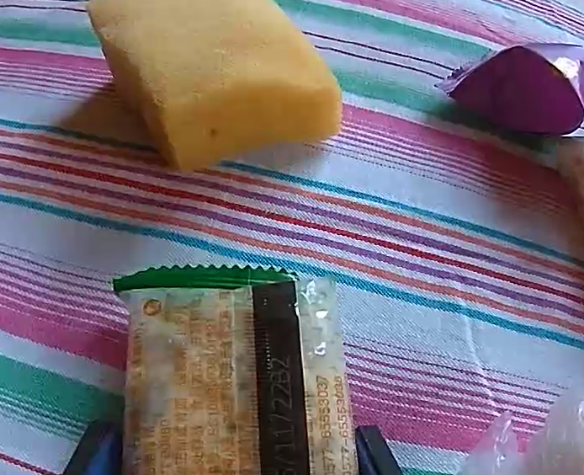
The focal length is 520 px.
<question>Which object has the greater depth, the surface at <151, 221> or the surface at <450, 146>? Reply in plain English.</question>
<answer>Between the surface at <151, 221> and the surface at <450, 146>, the greater distance from the camera belongs to the surface at <450, 146>.</answer>
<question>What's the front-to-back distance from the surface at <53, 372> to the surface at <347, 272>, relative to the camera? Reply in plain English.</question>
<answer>In this image, the surface at <347, 272> is behind the surface at <53, 372> by roughly 2.6 cm.</answer>
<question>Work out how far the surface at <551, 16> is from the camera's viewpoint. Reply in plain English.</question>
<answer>The depth of the surface at <551, 16> is 24.1 cm.</answer>
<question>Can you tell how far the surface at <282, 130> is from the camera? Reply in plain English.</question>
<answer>The range from the camera to the surface at <282, 130> is 15.2 cm.</answer>
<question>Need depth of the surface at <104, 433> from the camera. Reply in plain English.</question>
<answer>The surface at <104, 433> is at a depth of 10.0 cm.</answer>
